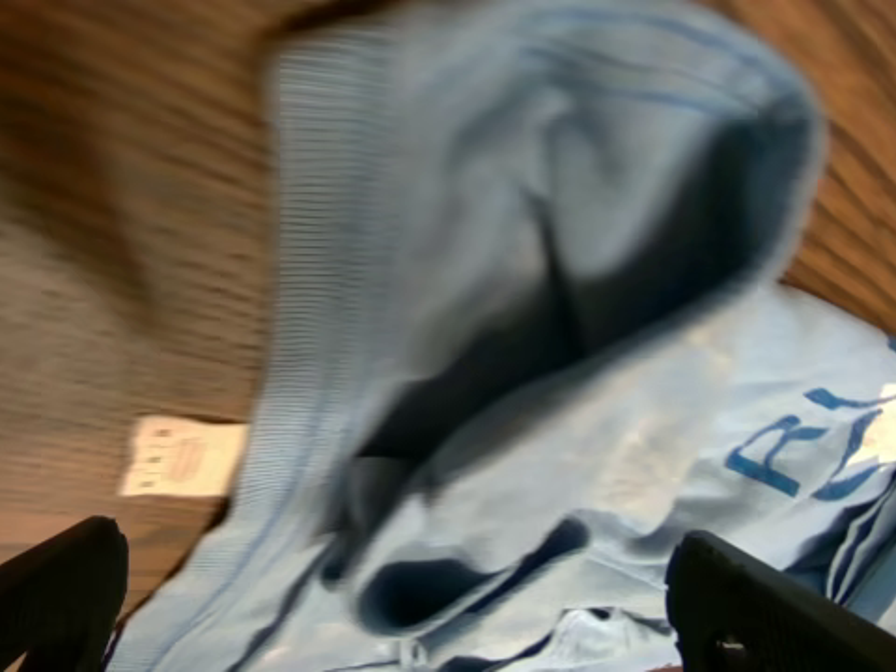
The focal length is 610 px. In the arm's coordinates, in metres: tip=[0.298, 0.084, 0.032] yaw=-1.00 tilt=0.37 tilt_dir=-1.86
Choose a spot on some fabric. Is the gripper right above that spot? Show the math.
Fabric: at (559, 392)
Spot straight below the gripper: (347, 363)
Offset right in the picture ~ 0.035 m
Offset up in the picture ~ 0.007 m (measured parallel to the ground, though from here the point appears below the landing spot)
Picture right, in the arm's axes = (cos(yaw), sin(yaw)) = (cos(-1.00), sin(-1.00)) = (0.540, -0.841)
Picture up, in the arm's axes = (-sin(yaw), cos(yaw)) = (0.841, 0.540)
Move = offset right * picture right + offset up * picture up = 0.035 * (0.540, -0.841) + 0.007 * (0.841, 0.540) = (0.025, -0.026) m
Target = tip + move = (0.298, 0.084) + (0.025, -0.026) = (0.323, 0.058) m
Distance to move = sqrt(0.025**2 + (-0.026)**2) = 0.036 m
Lined up (within 0.02 m)? 0.036 >= 0.02, so no
